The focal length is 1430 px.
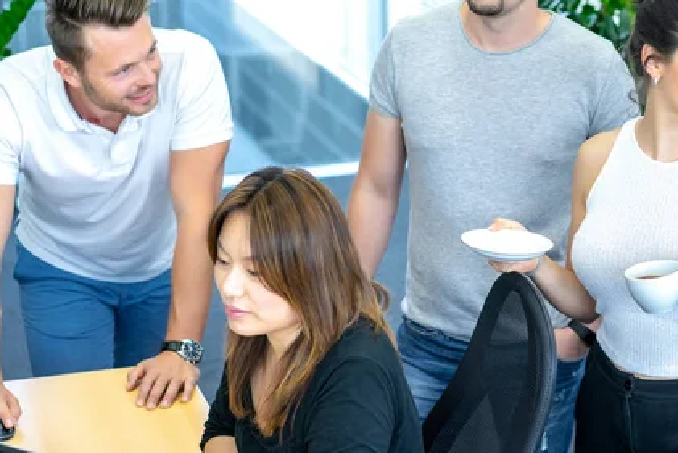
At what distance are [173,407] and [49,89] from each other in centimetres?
69

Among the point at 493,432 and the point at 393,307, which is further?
the point at 393,307

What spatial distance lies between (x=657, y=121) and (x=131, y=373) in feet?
3.38

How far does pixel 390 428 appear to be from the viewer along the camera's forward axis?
1.96 meters

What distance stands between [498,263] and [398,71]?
55cm

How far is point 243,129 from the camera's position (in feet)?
19.5

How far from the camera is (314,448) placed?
1.94 m

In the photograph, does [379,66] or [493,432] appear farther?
[379,66]

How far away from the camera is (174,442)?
2.37m

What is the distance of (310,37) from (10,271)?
5.18 feet

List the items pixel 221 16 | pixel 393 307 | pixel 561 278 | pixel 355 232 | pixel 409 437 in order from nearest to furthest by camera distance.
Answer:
pixel 409 437 → pixel 561 278 → pixel 355 232 → pixel 393 307 → pixel 221 16

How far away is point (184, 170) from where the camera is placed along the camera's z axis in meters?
2.79

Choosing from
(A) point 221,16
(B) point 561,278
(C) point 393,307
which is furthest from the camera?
(A) point 221,16

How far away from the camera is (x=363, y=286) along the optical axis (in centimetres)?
208

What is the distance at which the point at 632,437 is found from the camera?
2184 mm

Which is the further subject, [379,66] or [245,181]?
[379,66]

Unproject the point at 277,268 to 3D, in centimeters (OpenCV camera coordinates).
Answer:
(-8, 6, 199)

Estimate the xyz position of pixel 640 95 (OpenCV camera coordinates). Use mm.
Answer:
(561, -243, 2652)

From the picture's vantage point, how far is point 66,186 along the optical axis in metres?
2.83

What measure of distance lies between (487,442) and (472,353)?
0.50 ft

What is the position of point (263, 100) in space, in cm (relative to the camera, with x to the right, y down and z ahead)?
(-31, -52, 592)

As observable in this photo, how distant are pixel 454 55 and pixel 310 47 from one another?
10.8ft

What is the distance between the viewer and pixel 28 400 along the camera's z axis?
99.3 inches
